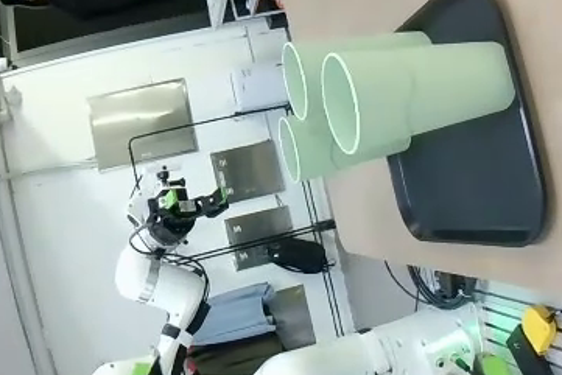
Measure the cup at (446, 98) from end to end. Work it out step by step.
Physical size ~ 17.1 cm
Edge pixels: (324, 106), (514, 95)
Size in pixels = sqrt((514 - 324)**2 + (106 - 95)**2) = 190 px
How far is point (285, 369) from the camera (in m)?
0.901
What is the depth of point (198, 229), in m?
4.266
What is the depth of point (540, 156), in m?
0.466
